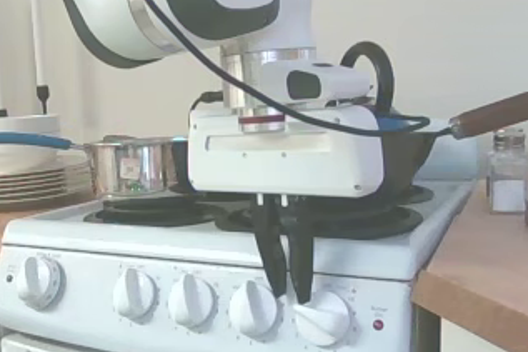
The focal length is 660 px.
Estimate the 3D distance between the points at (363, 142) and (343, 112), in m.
0.03
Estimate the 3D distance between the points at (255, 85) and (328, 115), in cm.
6.9
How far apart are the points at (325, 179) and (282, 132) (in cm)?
5.9
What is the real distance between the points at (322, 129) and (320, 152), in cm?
1.9
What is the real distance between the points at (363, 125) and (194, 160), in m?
0.18
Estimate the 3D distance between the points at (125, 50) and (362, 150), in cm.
21.3
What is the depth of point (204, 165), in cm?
64.1
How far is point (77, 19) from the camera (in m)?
0.57
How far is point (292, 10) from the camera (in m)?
0.55
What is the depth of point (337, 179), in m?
0.54
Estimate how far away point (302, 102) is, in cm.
53.5
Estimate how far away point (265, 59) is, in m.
0.55
